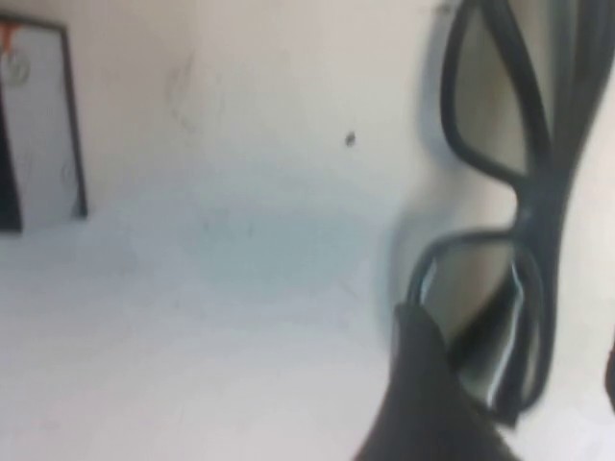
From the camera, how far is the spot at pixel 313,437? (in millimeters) Depth: 209 millimeters.
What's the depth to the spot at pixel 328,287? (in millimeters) The spot at pixel 328,287 sits about 195 millimeters away.
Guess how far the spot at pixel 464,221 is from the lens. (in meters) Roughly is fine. It's 0.18 meters away.
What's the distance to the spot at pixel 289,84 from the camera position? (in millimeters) Estimated at 178 millimeters.
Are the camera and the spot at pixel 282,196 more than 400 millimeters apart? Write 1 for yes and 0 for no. 0
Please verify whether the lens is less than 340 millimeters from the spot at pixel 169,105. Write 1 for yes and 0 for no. 1
